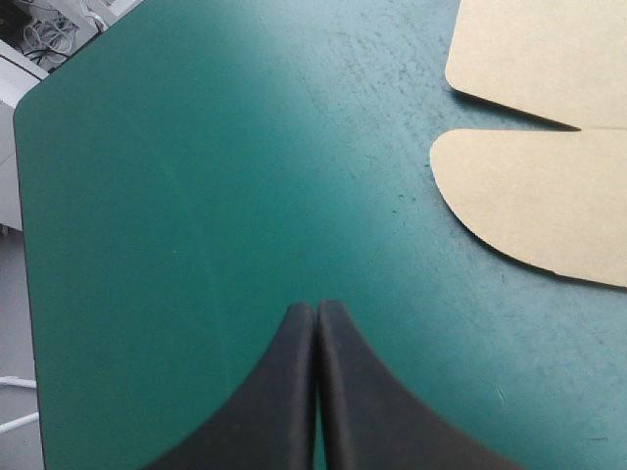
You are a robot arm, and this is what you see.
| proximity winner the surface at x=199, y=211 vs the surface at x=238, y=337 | the surface at x=238, y=337 |
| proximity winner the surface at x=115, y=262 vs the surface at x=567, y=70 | the surface at x=567, y=70 |
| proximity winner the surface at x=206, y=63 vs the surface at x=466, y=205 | the surface at x=466, y=205 |
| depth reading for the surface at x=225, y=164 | 0.458 m |
